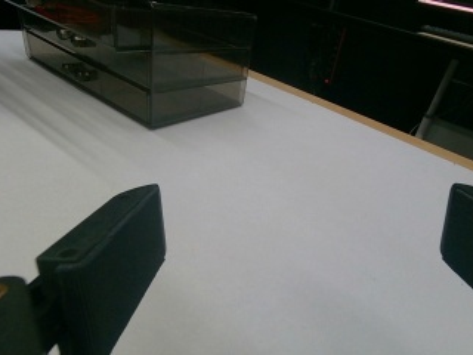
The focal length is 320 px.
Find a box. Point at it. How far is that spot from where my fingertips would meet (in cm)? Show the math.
Where the fingertips would meet: pixel (301, 196), depth ≈ 11.2 cm
Box: pixel (155, 55), depth ≈ 26.5 cm
Forward = object depth - fingertip depth = 26.5 - 11.2 = 15.3 cm
Right of the fingertips ≈ -10.8 cm
Down from the fingertips ≈ -10.7 cm
Distance = sqrt(forward^2 + right^2 + down^2) = sqrt(15.3^2 + (-10.8)^2 + (-10.7)^2) = 21.6 cm
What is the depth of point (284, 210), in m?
0.232
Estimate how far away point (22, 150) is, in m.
0.230
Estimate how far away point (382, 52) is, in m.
1.797
